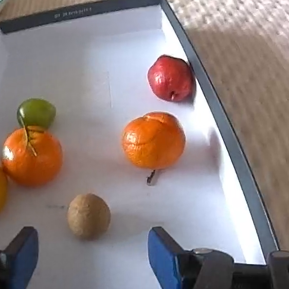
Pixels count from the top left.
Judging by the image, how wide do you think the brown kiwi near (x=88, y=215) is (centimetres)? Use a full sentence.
The real width of the brown kiwi near (x=88, y=215) is roughly 2.4 centimetres.
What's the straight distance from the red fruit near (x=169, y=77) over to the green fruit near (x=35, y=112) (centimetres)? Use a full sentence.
The red fruit near (x=169, y=77) and the green fruit near (x=35, y=112) are 10.0 centimetres apart.
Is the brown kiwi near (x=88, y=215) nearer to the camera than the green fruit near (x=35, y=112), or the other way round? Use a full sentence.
Of the two, the green fruit near (x=35, y=112) and the brown kiwi near (x=88, y=215), the one nearest the camera is the brown kiwi.
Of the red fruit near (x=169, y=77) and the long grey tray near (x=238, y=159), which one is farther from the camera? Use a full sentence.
Out of the long grey tray near (x=238, y=159) and the red fruit near (x=169, y=77), the one further from the camera is the red fruit.
